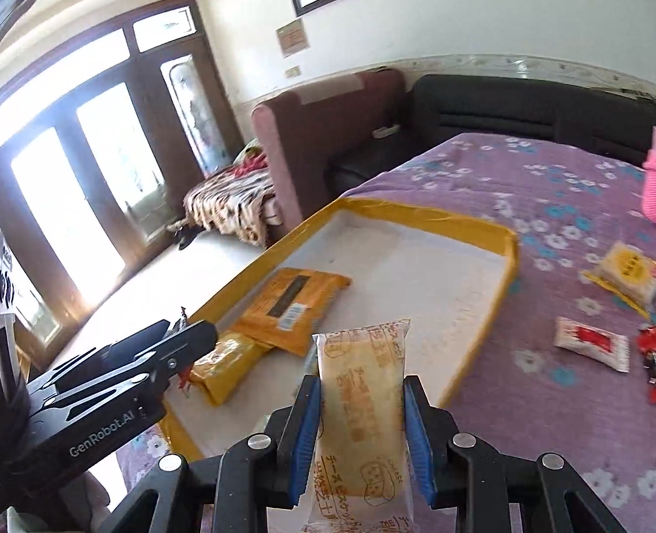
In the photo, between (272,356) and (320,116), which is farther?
(320,116)

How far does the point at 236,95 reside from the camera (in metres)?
2.834

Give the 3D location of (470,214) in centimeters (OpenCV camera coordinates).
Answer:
(17.8, -7.1, 35.2)

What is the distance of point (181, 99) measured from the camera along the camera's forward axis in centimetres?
251.1

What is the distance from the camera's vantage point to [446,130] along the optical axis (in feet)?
4.557

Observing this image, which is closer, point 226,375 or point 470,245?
point 226,375

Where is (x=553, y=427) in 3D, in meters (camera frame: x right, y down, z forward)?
(0.150, 0.103, 0.139)

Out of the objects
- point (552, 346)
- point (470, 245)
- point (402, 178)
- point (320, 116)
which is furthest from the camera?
point (320, 116)

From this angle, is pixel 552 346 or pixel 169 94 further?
pixel 169 94

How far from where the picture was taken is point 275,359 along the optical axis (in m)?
0.254

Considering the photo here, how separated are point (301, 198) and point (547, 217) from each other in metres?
1.247

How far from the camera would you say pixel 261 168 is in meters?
2.281

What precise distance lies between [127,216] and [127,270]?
1.731 feet

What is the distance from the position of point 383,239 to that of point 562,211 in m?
0.233

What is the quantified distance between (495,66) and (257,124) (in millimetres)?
1286

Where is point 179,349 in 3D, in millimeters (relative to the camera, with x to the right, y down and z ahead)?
(-79, 41, 142)

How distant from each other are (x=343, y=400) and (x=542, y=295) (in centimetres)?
22.8

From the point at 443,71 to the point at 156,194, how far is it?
2.677 metres

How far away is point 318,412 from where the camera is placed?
0.101 metres

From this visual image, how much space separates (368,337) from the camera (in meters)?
0.120

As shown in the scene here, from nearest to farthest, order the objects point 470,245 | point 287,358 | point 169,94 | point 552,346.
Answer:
point 552,346, point 287,358, point 470,245, point 169,94

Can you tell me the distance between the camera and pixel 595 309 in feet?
0.637

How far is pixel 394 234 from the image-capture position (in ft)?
1.149
